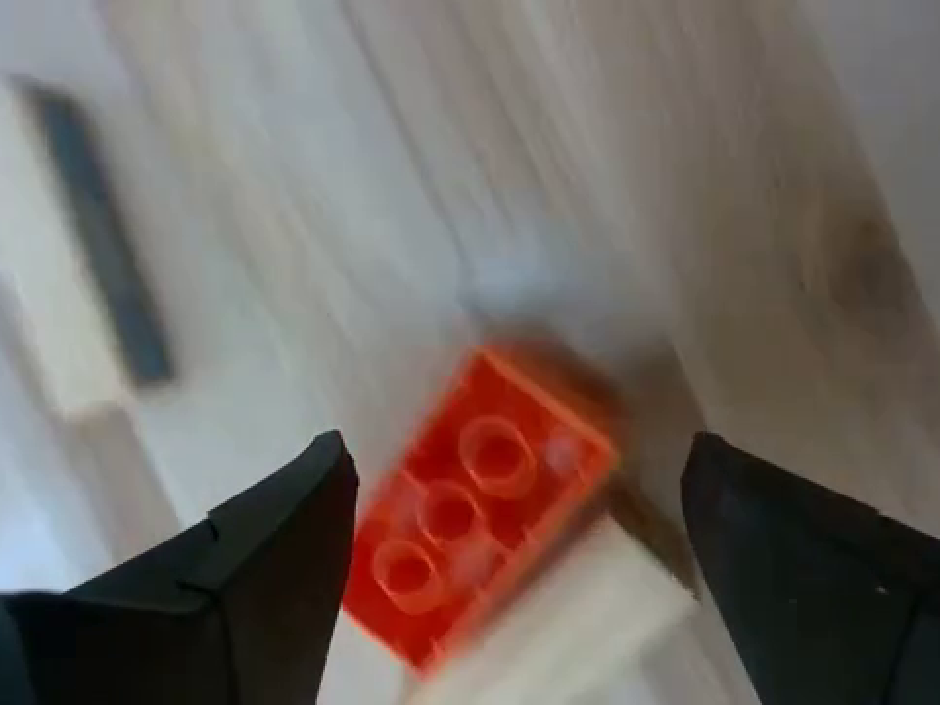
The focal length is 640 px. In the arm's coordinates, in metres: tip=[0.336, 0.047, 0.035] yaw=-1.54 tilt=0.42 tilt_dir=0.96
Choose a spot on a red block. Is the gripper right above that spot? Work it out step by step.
Red block: pixel (506, 463)
Going straight down, the gripper lands at: (524, 461)
Gap right in the picture ≈ -0.003 m
Gap up in the picture ≈ 0.000 m
Picture right, in the arm's axes = (cos(yaw), sin(yaw)) = (cos(-1.54), sin(-1.54)) = (0.031, -1.000)
Picture up, in the arm's axes = (-sin(yaw), cos(yaw)) = (1.000, 0.031)
Move = gap right × picture right + gap up × picture up = -0.003 × (0.031, -1.000) + 0.000 × (1.000, 0.031) = (0.000, 0.003) m
New position = tip + move = (0.336, 0.047) + (0.000, 0.003) = (0.336, 0.050) m
Distance to move = √(0.000² + 0.003²) = 0.003 m
Lined up (within 0.02 m)? 0.003 < 0.02, so yes
